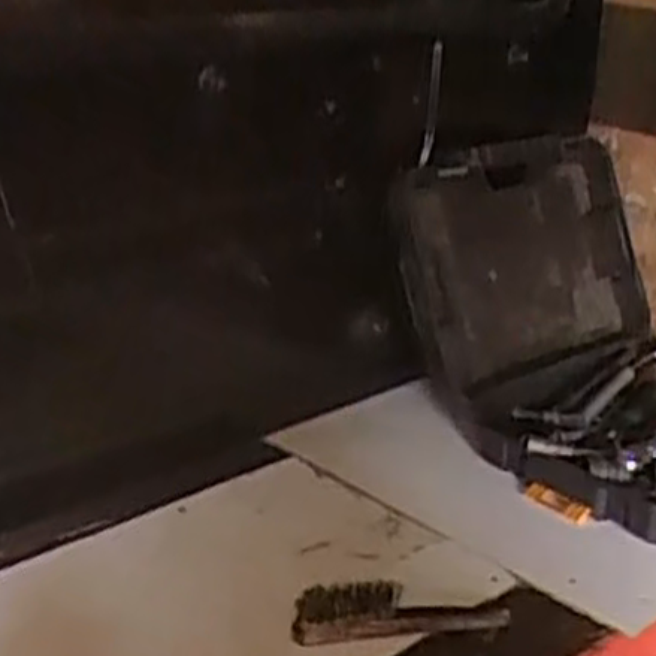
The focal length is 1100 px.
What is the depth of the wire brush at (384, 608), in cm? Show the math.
Edges: (291, 629), (509, 609)
True size across the view ≈ 21.3 cm
Size in pixels = √((509 − 291)² + (629 − 609)²) = 219 px
Depth = focal length × true size ÷ size in pixels = 1100 × 21.3 ÷ 219 = 107.0 cm
